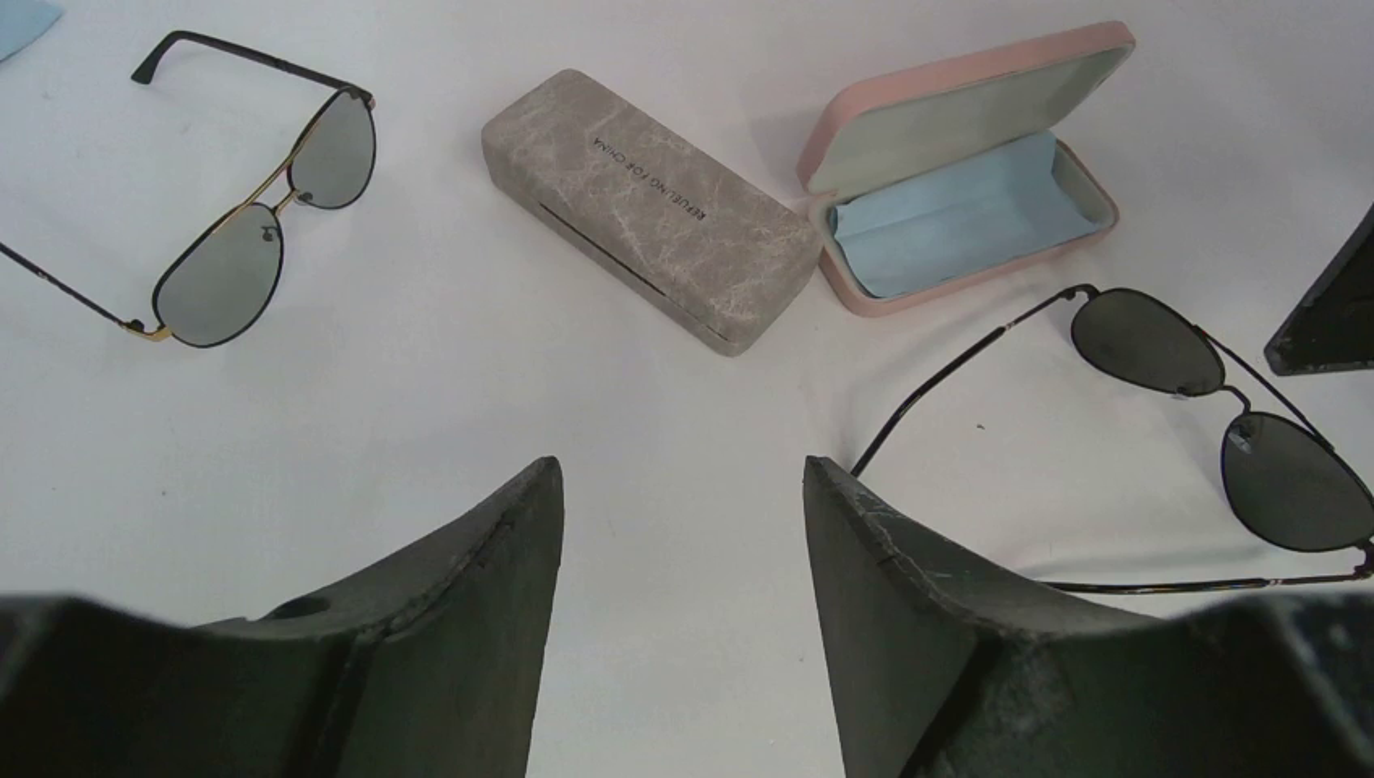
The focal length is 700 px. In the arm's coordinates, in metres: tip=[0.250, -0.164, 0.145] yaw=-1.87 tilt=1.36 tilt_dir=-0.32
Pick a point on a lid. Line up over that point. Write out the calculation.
Lid: at (917, 117)
Spot straight below the gripper: (652, 601)
Offset right in the image ≈ 0.108 m
Offset up in the image ≈ 0.195 m
Image right, in the arm's axes = (cos(yaw), sin(yaw)) = (cos(-1.87), sin(-1.87)) = (-0.295, -0.956)
Image up, in the arm's axes = (-sin(yaw), cos(yaw)) = (0.956, -0.295)
Move = offset right × image right + offset up × image up = 0.108 × (-0.295, -0.956) + 0.195 × (0.956, -0.295) = (0.155, -0.161) m
Target = tip + move = (0.250, -0.164) + (0.155, -0.161) = (0.405, -0.325) m
Length of the move = √(0.155² + (-0.161)²) = 0.223 m
Lined up already (within 0.02 m)? 0.223 ≥ 0.02, so no
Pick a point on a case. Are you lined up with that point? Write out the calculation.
Case: at (627, 190)
Spot straight below the gripper: (652, 601)
Offset right in the image ≈ -0.017 m
Offset up in the image ≈ 0.172 m
Image right, in the arm's axes = (cos(yaw), sin(yaw)) = (cos(-1.87), sin(-1.87)) = (-0.295, -0.956)
Image up, in the arm's axes = (-sin(yaw), cos(yaw)) = (0.956, -0.295)
Move = offset right × image right + offset up × image up = -0.017 × (-0.295, -0.956) + 0.172 × (0.956, -0.295) = (0.169, -0.034) m
Target = tip + move = (0.250, -0.164) + (0.169, -0.034) = (0.419, -0.198) m
Length of the move = √(0.169² + (-0.034)²) = 0.172 m
Lined up (within 0.02 m)? 0.172 ≥ 0.02, so no
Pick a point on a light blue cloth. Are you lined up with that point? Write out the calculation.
Light blue cloth: at (981, 211)
Spot straight below the gripper: (652, 601)
Offset right in the image ≈ 0.167 m
Offset up in the image ≈ 0.200 m
Image right, in the arm's axes = (cos(yaw), sin(yaw)) = (cos(-1.87), sin(-1.87)) = (-0.295, -0.956)
Image up, in the arm's axes = (-sin(yaw), cos(yaw)) = (0.956, -0.295)
Move = offset right × image right + offset up × image up = 0.167 × (-0.295, -0.956) + 0.200 × (0.956, -0.295) = (0.142, -0.219) m
Target = tip + move = (0.250, -0.164) + (0.142, -0.219) = (0.392, -0.383) m
Length of the move = √(0.142² + (-0.219)²) = 0.261 m
Lined up (within 0.02 m)? 0.261 ≥ 0.02, so no
